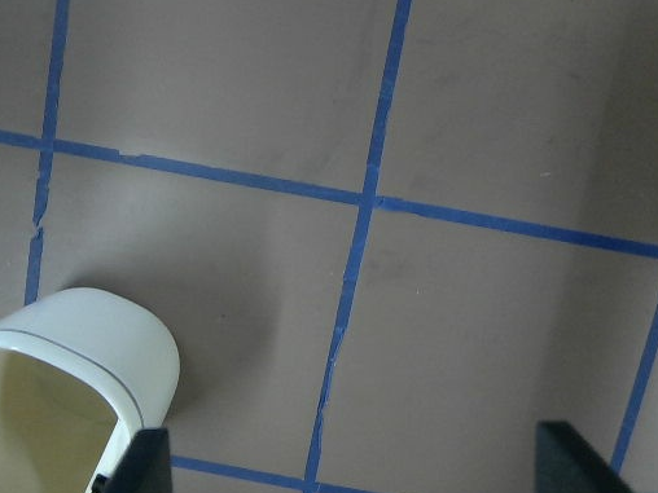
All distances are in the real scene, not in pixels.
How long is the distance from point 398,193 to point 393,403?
16.7 cm

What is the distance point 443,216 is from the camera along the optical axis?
1.469 ft

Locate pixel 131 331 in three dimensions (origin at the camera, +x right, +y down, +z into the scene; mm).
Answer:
(-136, 59, 410)

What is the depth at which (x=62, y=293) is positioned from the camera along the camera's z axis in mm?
435

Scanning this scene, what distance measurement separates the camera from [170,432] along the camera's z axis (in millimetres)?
488

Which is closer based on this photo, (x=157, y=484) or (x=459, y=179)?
(x=157, y=484)

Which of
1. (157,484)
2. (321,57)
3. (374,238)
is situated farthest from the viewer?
(374,238)

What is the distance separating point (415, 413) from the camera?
0.48 m

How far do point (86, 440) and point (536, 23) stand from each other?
18.20 inches

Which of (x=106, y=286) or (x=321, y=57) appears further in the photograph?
(x=106, y=286)

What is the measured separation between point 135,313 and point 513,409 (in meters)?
0.30

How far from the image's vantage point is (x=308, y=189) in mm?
444

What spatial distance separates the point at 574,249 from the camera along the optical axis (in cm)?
45.2

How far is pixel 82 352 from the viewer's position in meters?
0.35

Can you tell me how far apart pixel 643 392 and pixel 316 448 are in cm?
25.9

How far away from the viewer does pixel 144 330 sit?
1.392 feet

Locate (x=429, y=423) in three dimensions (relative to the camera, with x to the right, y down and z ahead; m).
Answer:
(0.079, 0.140, 0.484)

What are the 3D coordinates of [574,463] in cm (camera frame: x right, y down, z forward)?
(5.1, 4.5, 12.8)

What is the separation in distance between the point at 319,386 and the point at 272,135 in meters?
0.20

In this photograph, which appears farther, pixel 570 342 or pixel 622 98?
pixel 570 342

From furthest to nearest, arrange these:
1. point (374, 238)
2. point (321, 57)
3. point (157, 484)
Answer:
point (374, 238) → point (321, 57) → point (157, 484)

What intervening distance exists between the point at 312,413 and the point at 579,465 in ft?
1.22

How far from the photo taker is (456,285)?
1.507 feet
